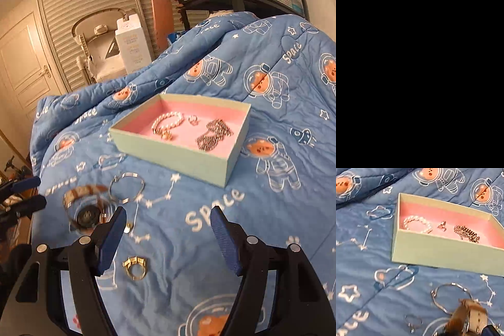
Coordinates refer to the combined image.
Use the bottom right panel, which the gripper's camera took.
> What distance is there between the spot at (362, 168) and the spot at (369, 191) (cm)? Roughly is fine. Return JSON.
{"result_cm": 5}
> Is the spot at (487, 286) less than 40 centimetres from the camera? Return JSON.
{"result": true}
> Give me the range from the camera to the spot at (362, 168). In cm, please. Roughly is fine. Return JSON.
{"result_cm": 34}
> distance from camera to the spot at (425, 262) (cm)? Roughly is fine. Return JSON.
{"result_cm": 26}
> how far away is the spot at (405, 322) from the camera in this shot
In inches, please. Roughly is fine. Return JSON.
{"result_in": 7}
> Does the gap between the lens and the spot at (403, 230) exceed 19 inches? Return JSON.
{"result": false}
